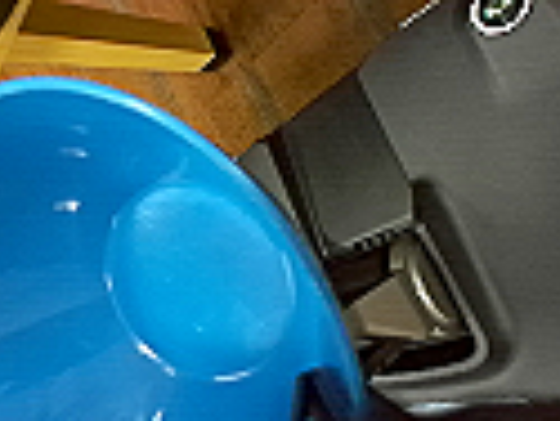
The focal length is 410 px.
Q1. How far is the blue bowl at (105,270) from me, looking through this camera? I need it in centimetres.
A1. about 18.6 centimetres

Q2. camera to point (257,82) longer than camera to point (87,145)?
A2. yes

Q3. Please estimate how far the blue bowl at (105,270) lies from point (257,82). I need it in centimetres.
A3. about 86.0 centimetres

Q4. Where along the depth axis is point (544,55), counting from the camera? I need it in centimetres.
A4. about 41.9 centimetres

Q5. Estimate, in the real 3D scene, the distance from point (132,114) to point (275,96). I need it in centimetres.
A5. about 87.3 centimetres

